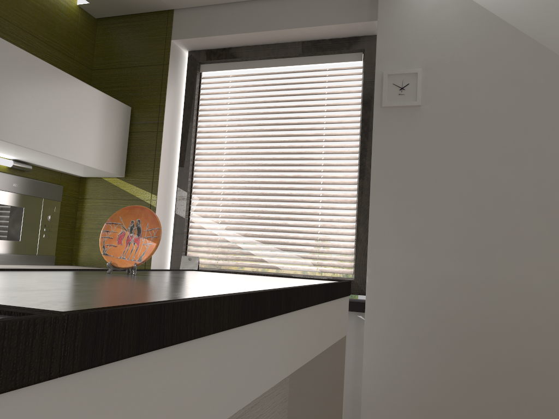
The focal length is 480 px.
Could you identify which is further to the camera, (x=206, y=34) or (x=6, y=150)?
(x=206, y=34)

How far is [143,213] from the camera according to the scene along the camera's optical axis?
53.2 inches

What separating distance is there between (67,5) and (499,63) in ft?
7.94

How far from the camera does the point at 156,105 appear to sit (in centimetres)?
291

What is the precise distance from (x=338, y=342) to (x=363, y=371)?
0.58 m

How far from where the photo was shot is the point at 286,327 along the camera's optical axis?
3.47 feet

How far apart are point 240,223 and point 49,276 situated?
6.10 feet

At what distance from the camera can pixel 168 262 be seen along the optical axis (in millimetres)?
2968

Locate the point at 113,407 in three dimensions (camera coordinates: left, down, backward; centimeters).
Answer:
(17, 20, -49)

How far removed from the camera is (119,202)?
2905mm

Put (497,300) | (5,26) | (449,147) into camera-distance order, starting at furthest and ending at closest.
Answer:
1. (5,26)
2. (449,147)
3. (497,300)

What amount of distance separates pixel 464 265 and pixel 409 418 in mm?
727

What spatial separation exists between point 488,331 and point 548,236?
48cm

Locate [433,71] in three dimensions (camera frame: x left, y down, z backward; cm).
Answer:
(-74, -66, -231)

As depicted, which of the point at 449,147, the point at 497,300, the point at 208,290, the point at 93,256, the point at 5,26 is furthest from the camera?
the point at 93,256

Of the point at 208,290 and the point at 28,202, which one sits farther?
the point at 28,202

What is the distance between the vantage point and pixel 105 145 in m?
2.72

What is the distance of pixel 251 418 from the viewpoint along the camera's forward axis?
1.44 m

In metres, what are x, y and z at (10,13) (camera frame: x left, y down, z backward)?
(1.39, -1.01, -2.50)

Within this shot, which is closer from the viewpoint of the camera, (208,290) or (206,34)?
(208,290)

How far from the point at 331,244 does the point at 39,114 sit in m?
1.61

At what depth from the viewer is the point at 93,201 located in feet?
9.72

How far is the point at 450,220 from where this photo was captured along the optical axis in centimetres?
221
